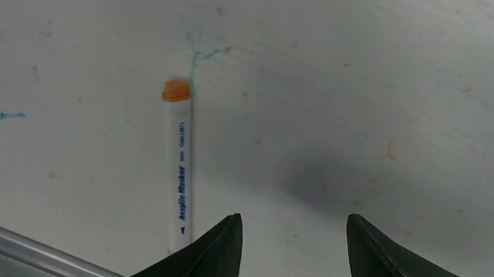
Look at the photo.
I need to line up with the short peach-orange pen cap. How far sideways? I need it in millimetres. 55 millimetres left
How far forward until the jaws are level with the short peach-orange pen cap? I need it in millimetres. 50 millimetres
